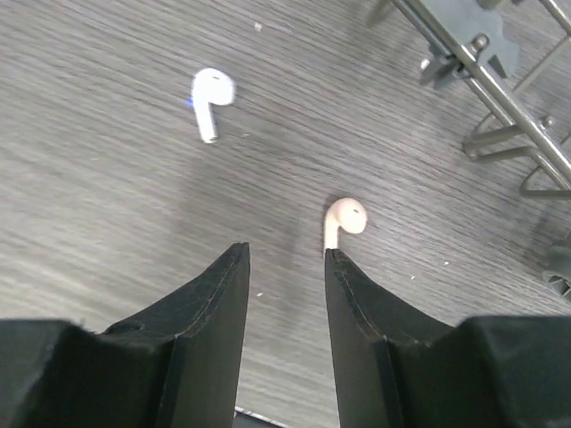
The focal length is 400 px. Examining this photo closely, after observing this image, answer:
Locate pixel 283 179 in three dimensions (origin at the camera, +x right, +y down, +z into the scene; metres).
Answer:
(-0.001, -0.016, 0.187)

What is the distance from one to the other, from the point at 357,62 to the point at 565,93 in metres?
0.104

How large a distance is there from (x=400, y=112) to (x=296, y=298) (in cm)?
10.2

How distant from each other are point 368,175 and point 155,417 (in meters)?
0.150

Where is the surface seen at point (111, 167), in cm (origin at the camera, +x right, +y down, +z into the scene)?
(-7.9, -2.1, 18.2)

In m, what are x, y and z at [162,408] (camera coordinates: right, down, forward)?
(-0.019, 0.030, 0.061)

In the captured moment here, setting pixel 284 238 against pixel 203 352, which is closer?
pixel 203 352

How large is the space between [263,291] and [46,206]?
0.107 m

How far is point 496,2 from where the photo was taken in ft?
0.337

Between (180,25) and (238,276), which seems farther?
(180,25)

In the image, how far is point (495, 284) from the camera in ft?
0.646

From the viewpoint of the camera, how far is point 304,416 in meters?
0.197

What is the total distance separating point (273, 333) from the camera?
0.632 ft

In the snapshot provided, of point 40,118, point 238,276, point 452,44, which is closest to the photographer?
point 452,44

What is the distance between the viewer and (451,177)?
19.1cm

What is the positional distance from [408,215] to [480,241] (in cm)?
4.0

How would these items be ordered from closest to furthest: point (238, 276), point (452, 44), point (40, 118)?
1. point (452, 44)
2. point (238, 276)
3. point (40, 118)

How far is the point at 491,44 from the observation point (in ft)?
0.342

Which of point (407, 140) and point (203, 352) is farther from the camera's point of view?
point (407, 140)

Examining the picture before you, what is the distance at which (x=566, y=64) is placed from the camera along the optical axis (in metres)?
0.189

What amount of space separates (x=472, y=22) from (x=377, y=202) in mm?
98

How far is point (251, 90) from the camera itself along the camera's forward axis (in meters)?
0.183

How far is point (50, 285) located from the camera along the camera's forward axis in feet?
0.607
